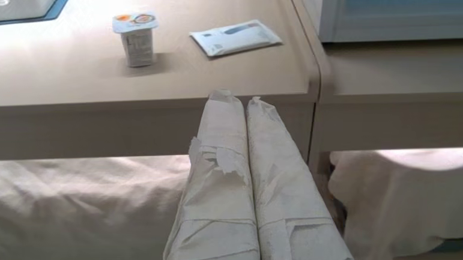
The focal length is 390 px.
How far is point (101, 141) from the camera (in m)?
0.553
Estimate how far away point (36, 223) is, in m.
0.847
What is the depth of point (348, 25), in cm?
56.0
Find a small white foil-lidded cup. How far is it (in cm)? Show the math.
Location: (134, 24)
Edge pixels: (135, 13), (135, 66)
Span in pixels = 66 - 13 = 53 px
Actual span ≈ 7.8 cm
Distance = focal length × actual span / span in pixels = 390 × 7.8 / 53 = 57.4 cm
